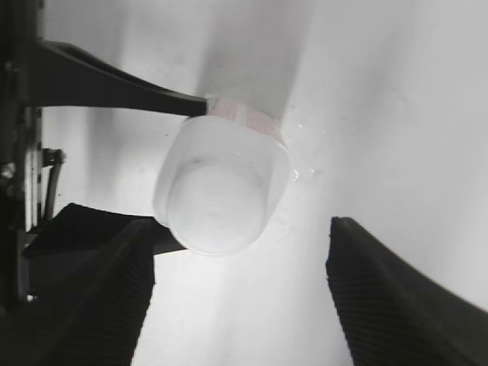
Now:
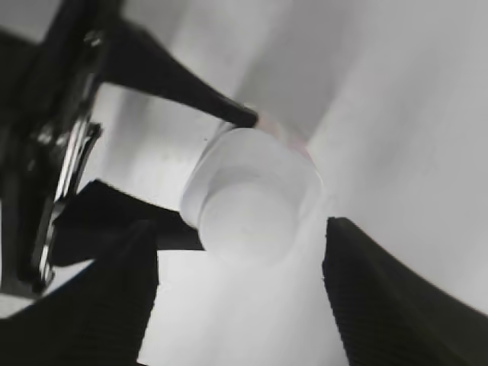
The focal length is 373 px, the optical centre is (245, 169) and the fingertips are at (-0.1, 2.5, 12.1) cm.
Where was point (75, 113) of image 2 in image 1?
[17, 144]
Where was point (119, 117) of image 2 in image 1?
[88, 136]
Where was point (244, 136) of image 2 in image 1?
[199, 125]
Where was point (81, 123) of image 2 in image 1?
[32, 152]
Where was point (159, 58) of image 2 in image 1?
[87, 69]
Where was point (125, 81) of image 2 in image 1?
[62, 102]
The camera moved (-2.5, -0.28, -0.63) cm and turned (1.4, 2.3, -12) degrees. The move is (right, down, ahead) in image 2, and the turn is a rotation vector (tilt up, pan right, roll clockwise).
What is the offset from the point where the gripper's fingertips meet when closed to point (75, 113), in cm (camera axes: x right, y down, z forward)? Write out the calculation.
Match in image 1: (17, 144)
Lens distortion: small
Corrected for the turn = (17, 144) rotated by (-1.4, -2.3, 12) degrees = (6, 103)
Disparity in x = 6 - 75 = -69 px
Pixels from centre = 6 - 245 = -239 px
Depth = (focal length * move right - pixels from centre * move ahead) / disparity = (373 * (-2.5) - (-239) * (-0.63)) / (-69) = (-932.5 - 150.57) / (-69) = -1083.07 / (-69) = 15.7 cm
Right of the camera = (x - centre x) * depth / focal length = (75 - 245) * 15.7 / 373 = -7.2 cm
Down from the camera = (y - centre y) * depth / focal length = (113 - 169) * 15.7 / 373 = -2.4 cm
From the fingertips = (right, down, depth) - fingertips = (-7.2, -2.4, 15.7) - (-0.1, 2.5, 12.1) = (-7.1, -4.9, 3.6) cm
Between the fingers? no
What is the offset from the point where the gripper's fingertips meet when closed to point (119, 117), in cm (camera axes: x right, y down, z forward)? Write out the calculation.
Match in image 1: (88, 136)
Lens distortion: small
Corrected for the turn = (88, 136) rotated by (-1.4, -2.3, 12) degrees = (80, 111)
Disparity in x = 80 - 119 = -39 px
Pixels from centre = 80 - 245 = -165 px
Depth = (focal length * move right - pixels from centre * move ahead) / disparity = (373 * (-2.5) - (-165) * (-0.63)) / (-39) = (-932.5 - 103.95) / (-39) = -1036.45 / (-39) = 26.6 cm
Right of the camera = (x - centre x) * depth / focal length = (119 - 245) * 26.6 / 373 = -9.0 cm
Down from the camera = (y - centre y) * depth / focal length = (117 - 169) * 26.6 / 373 = -3.7 cm
From the fingertips = (right, down, depth) - fingertips = (-9.0, -3.7, 26.6) - (-0.1, 2.5, 12.1) = (-8.9, -6.2, 14.5) cm
Between the fingers? no
